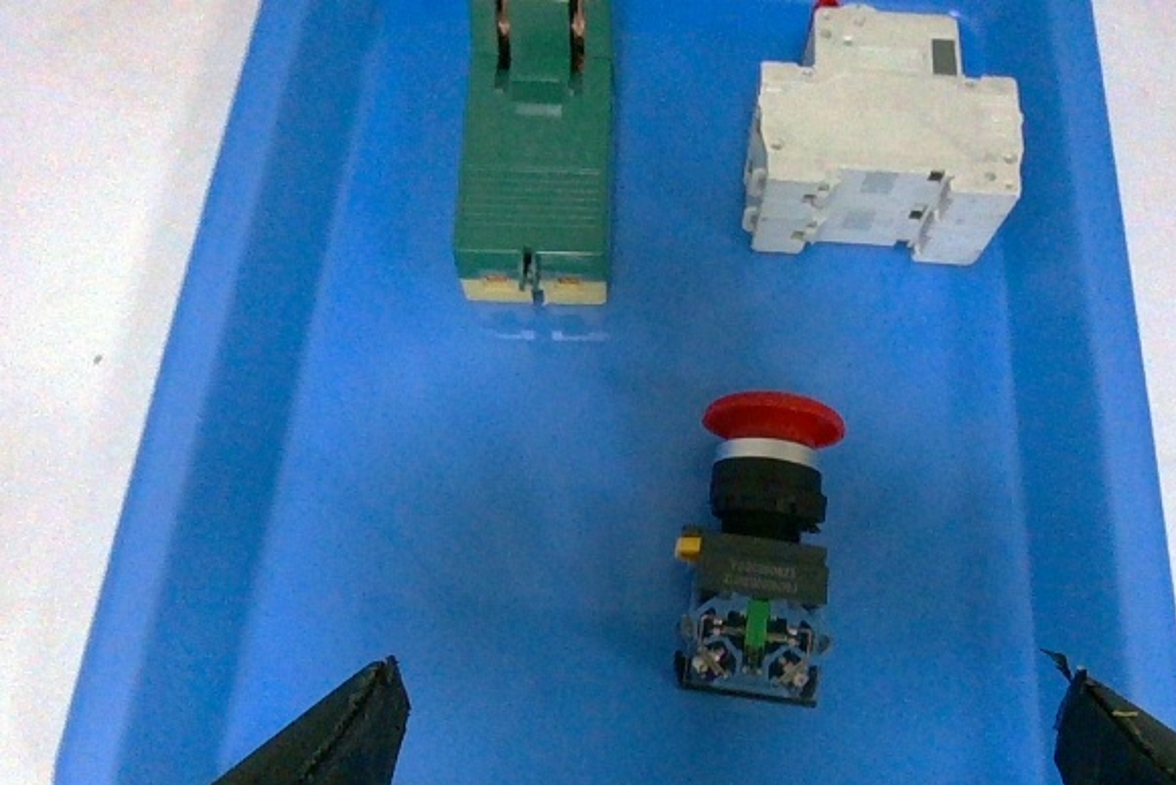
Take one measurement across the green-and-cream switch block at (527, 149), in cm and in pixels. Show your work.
Actual size ≈ 4.3 cm
Edge pixels: (463, 147), (613, 153)
Size in the image = √((613 − 463)² + (153 − 147)²) = 150 px
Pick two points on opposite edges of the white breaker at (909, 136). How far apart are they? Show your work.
Actual size ≈ 7.7 cm
Edge pixels: (752, 125), (1023, 144)
Size in the image = √((1023 − 752)² + (144 − 125)²) = 272 px
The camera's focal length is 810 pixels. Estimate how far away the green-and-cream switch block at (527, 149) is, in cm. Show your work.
Depth = focal length × actual size / size in the image = 810 × 4.3 / 150 = 23.2 cm
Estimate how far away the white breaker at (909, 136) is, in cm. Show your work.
Depth = focal length × actual size / size in the image = 810 × 7.7 / 272 = 22.9 cm
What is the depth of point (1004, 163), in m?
0.227
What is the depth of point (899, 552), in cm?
23.0
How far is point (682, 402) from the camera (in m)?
0.241
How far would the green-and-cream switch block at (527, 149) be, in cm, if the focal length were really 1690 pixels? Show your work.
Depth = focal length × actual size / size in the image = 1690 × 4.3 / 150 = 48.4 cm
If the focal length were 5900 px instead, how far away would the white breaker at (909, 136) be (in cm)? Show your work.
Depth = focal length × actual size / size in the image = 5900 × 7.7 / 272 = 167.0 cm
